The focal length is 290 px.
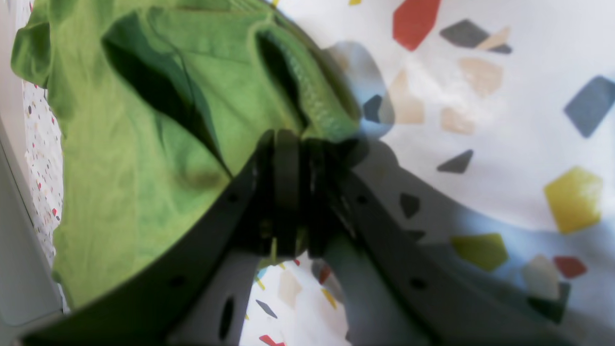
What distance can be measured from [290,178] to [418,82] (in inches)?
1.76

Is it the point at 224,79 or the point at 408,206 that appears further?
the point at 224,79

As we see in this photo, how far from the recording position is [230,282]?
0.228 ft

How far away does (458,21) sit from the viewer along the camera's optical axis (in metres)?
0.072

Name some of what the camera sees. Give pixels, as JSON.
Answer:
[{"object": "t-shirt", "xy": [131, 162]}]

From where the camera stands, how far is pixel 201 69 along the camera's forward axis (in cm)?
12.9

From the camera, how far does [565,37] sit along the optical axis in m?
0.062

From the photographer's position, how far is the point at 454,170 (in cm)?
8.0

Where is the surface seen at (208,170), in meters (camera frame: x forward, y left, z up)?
(0.141, 0.048, 0.001)

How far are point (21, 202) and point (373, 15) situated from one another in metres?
0.909

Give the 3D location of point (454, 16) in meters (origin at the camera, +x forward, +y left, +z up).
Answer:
(0.073, -0.036, 0.038)

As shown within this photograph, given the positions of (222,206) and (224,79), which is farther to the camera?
(224,79)

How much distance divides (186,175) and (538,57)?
0.464 ft

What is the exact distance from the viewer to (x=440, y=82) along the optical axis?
0.254 ft

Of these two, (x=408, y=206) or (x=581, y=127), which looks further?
(x=408, y=206)

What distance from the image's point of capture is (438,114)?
79 millimetres

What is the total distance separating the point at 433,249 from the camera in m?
0.088
